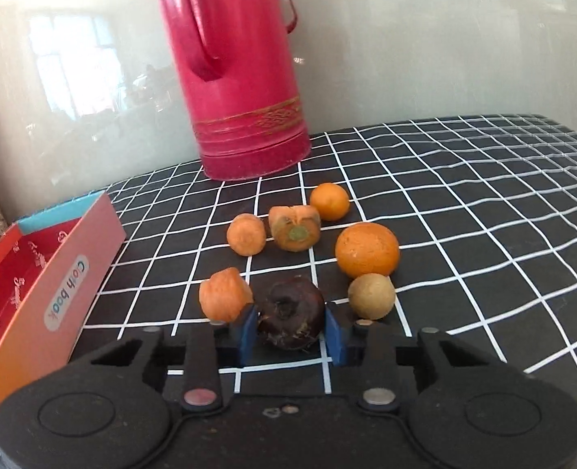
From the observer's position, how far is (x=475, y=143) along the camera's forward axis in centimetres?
33.4

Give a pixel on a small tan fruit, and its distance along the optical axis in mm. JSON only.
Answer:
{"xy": [371, 296], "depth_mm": 152}

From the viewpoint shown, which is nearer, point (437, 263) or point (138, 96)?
point (437, 263)

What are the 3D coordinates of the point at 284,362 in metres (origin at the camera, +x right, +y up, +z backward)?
(-0.002, -0.067, -0.148)

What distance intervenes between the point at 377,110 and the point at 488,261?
0.349m

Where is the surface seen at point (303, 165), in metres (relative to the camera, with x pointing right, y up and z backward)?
(0.018, 0.083, -0.354)

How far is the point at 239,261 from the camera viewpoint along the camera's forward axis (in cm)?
22.7

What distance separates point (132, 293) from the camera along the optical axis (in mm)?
217

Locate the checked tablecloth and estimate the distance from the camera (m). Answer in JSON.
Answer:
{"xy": [481, 214], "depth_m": 0.215}

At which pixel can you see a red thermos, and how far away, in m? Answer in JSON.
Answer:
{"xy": [241, 71], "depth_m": 0.287}

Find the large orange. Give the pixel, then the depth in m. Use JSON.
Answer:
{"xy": [367, 250], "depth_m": 0.168}

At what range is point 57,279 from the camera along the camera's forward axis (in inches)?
6.83

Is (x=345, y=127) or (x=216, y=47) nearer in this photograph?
(x=216, y=47)

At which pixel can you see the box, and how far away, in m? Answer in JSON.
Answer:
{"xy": [58, 288], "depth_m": 0.173}

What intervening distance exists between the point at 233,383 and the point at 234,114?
0.892 feet

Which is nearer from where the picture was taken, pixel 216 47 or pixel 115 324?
pixel 115 324

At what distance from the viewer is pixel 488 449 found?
0.034 meters

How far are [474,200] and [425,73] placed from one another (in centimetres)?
29.8

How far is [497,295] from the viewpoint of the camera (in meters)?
0.150

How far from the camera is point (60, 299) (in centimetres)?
17.2

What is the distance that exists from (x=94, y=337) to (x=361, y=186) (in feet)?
0.882

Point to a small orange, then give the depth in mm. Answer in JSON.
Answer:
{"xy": [330, 201], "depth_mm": 232}

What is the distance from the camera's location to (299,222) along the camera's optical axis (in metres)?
0.207
